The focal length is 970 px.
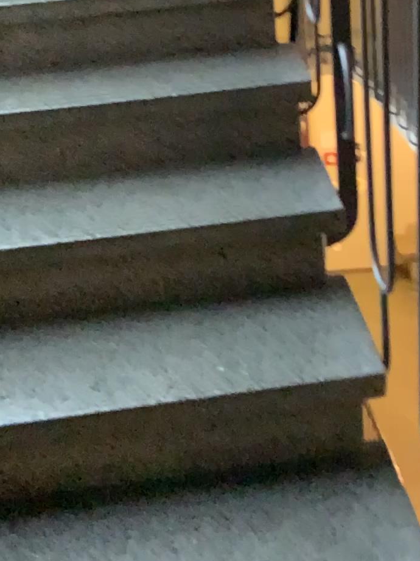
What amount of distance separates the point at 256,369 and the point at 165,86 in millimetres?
694

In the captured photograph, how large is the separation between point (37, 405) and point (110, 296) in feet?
1.02

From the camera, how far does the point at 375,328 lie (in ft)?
5.37

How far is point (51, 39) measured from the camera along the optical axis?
2158 millimetres

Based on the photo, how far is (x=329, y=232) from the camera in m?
1.74

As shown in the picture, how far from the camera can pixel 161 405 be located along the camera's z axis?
4.97 ft

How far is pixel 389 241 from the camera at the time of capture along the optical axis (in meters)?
1.51

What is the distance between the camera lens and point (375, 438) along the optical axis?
160 cm

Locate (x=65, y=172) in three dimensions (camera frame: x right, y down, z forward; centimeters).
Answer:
(-29, -22, 196)

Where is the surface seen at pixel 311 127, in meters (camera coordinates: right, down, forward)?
(0.21, -0.31, 1.94)

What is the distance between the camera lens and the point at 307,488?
5.05ft

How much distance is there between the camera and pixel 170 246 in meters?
1.75

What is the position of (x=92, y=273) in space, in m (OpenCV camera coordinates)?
(-0.21, -0.01, 1.77)

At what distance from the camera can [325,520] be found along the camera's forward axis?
1.47 metres
